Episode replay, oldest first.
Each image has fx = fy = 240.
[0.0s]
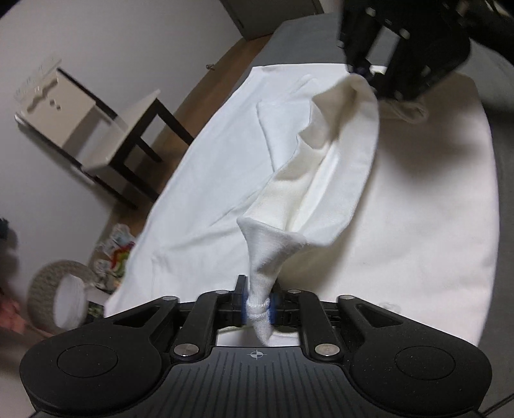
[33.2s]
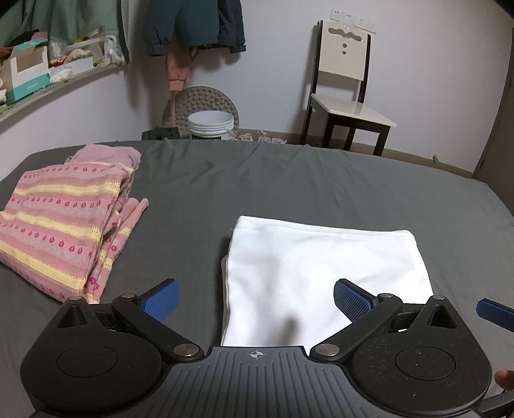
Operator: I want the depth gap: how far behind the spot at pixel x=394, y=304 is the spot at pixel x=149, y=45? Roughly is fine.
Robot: approximately 64 centimeters
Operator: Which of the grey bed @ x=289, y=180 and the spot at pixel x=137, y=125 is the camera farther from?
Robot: the spot at pixel x=137, y=125
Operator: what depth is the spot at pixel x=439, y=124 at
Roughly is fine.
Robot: approximately 150 centimeters
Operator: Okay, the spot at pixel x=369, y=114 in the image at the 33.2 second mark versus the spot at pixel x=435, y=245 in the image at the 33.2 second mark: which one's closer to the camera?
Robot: the spot at pixel x=435, y=245 in the image at the 33.2 second mark
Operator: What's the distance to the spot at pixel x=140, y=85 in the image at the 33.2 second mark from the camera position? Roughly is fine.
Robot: approximately 113 centimeters
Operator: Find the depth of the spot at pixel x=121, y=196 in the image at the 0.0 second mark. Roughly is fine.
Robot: approximately 120 centimeters
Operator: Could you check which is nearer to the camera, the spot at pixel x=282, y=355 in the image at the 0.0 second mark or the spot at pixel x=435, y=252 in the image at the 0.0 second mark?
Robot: the spot at pixel x=282, y=355 in the image at the 0.0 second mark
